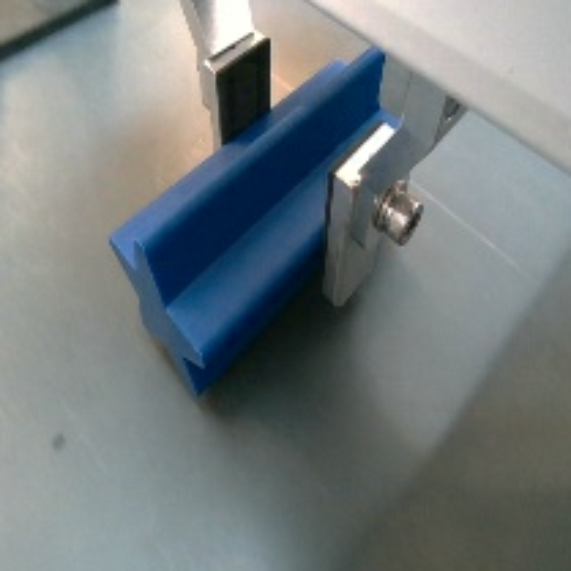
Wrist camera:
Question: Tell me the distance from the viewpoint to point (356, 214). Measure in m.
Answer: around 0.120 m

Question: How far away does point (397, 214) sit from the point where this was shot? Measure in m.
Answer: around 0.120 m

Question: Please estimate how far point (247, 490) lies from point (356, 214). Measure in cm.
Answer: around 6.6 cm

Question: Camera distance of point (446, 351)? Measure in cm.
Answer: around 14.2 cm

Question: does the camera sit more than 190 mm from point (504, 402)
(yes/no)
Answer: no

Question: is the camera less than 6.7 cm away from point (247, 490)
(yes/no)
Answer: no

